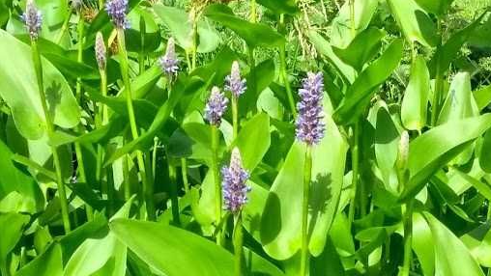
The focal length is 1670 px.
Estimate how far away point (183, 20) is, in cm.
265.2
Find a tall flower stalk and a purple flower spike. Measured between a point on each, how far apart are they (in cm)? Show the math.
Tall flower stalk: pixel (236, 208), depth ≈ 180.1 cm
Purple flower spike: pixel (310, 110), depth ≈ 184.7 cm
Offset in the image plane ≈ 13.8 cm
Depth offset = 184.7 - 180.1 = 4.6 cm
Total distance = √(offset in the image plane² + depth offset²) = √(13.8² + 4.6²) = 14.5 cm
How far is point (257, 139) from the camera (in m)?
2.086
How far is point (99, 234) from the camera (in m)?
2.095
